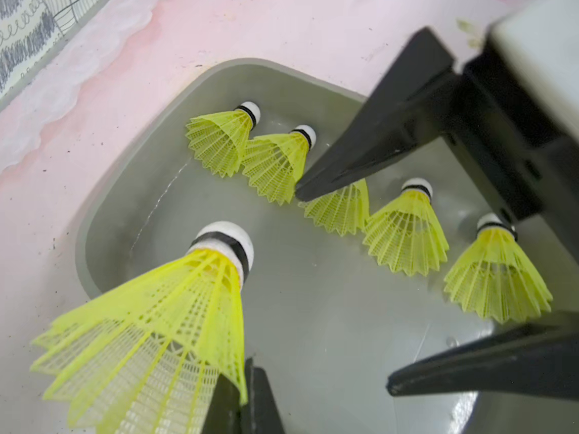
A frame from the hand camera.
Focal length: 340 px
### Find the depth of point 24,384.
26.1 cm

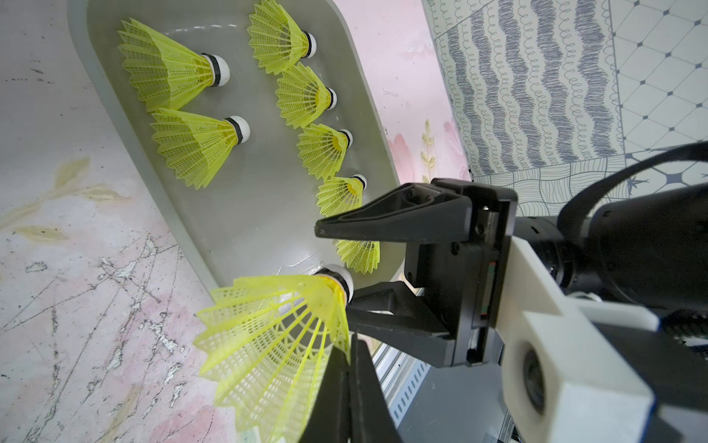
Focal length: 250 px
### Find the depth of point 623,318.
7.7 cm

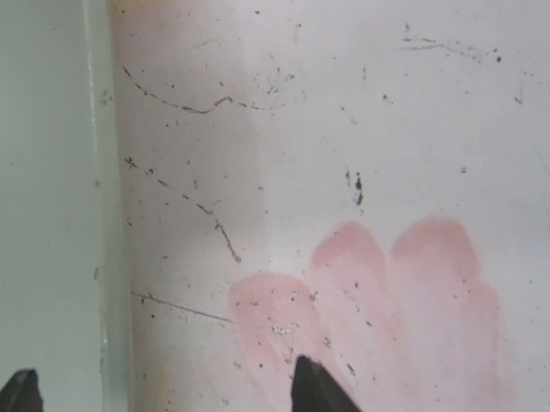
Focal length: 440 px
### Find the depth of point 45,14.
18.4 cm

